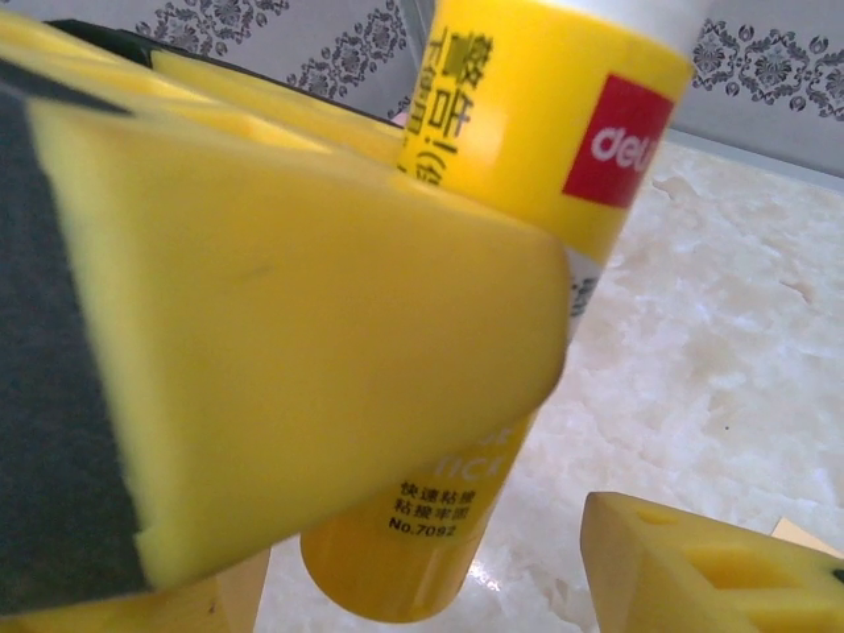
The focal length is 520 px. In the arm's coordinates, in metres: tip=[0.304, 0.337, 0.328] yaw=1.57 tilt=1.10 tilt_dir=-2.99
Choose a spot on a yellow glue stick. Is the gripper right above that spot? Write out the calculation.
Yellow glue stick: at (543, 104)
Spot straight below the gripper: (425, 518)
Gap right in the picture ≈ 0.029 m
Gap up in the picture ≈ 0.012 m
Picture right, in the arm's axes = (cos(yaw), sin(yaw)) = (cos(1.57), sin(1.57)) = (0.001, 1.000)
Picture up, in the arm's axes = (-sin(yaw), cos(yaw)) = (-1.000, 0.001)
Move = gap right × picture right + gap up × picture up = 0.029 × (0.001, 1.000) + 0.012 × (-1.000, 0.001) = (-0.012, 0.029) m
Target = tip + move = (0.304, 0.337) + (-0.012, 0.029) = (0.292, 0.366) m
Length of the move = √((-0.012)² + 0.029²) = 0.031 m
Lined up (within 0.02 m)? 0.031 ≥ 0.02, so no
